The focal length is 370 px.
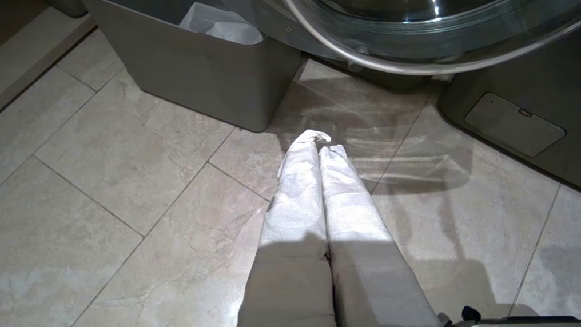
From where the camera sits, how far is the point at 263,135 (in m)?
0.879

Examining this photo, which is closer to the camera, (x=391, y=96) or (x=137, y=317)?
(x=137, y=317)

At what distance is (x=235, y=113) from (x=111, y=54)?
1.339 feet

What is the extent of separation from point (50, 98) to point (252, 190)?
543mm

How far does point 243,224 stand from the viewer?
0.780m

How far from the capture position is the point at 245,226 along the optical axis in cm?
77.9

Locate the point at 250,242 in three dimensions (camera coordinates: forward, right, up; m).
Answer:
(0.759, -0.082, -0.160)

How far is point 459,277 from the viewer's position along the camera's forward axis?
0.770 m

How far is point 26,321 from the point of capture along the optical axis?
0.690m

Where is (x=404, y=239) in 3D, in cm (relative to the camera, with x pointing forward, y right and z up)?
(78.3, 23.5, -15.8)

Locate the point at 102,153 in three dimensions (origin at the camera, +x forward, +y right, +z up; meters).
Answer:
(0.832, -0.422, 0.023)

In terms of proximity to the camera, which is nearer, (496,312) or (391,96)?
(496,312)

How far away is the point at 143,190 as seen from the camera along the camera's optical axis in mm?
800

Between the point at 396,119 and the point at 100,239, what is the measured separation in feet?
2.309

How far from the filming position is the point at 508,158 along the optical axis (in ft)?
2.832

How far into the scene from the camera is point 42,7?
968 mm

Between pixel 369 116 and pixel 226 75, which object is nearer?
pixel 226 75

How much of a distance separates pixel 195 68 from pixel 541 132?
687 mm

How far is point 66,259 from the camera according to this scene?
0.737m

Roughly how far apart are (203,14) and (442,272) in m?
0.798

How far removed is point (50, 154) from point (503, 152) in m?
1.027
